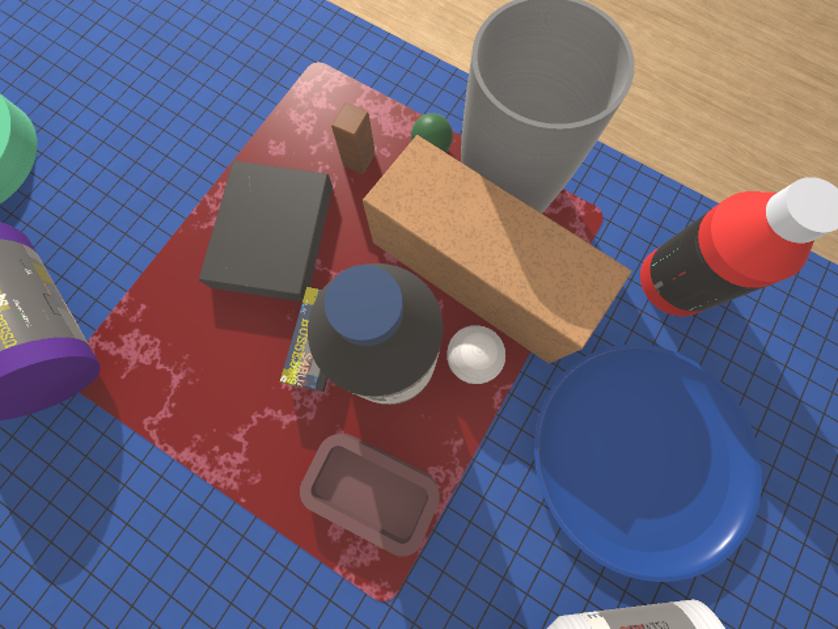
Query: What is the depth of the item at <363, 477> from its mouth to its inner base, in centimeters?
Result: 1.2
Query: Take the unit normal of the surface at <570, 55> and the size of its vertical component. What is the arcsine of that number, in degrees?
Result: 1
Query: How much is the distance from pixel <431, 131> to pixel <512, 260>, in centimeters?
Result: 13.1
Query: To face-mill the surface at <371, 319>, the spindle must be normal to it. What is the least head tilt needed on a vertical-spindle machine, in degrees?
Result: 0
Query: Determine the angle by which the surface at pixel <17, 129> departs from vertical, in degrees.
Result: 0
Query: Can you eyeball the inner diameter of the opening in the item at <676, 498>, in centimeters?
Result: 14.5
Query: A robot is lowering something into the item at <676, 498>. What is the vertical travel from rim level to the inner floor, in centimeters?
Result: 0.9
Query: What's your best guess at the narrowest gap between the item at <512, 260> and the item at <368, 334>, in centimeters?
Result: 3.1
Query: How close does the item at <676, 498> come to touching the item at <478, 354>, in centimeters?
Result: 3.7
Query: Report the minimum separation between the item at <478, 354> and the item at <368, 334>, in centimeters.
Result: 0.7
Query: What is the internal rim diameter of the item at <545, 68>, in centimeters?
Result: 8.0
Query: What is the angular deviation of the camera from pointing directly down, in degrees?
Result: 14
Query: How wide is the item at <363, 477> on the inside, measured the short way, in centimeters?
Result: 3.6
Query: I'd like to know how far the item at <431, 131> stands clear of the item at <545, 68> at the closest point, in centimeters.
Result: 1.2
